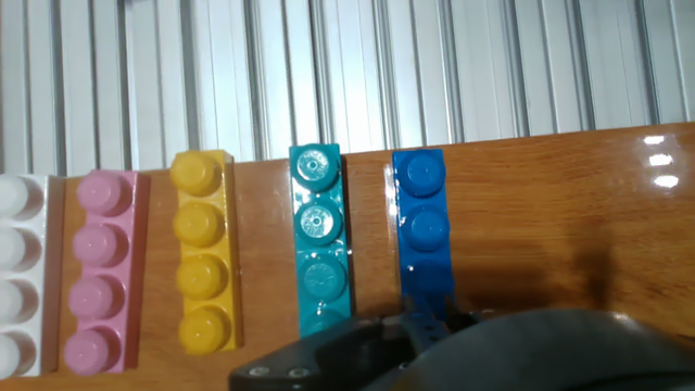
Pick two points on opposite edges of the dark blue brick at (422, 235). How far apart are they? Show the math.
Physical size ≈ 3.1 cm
Edge pixels: (398, 237), (449, 233)
Size in pixels = √((449 - 398)² + (237 - 233)²) = 51 px
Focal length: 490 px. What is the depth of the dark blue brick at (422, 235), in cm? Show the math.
Depth = focal length × physical size / size in pixels = 490 × 3.1 / 51 = 29.8 cm
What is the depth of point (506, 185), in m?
0.334
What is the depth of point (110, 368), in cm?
30.1
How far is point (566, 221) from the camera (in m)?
0.332
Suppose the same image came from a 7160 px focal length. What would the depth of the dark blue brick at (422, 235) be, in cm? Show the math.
Depth = focal length × physical size / size in pixels = 7160 × 3.1 / 51 = 435.2 cm
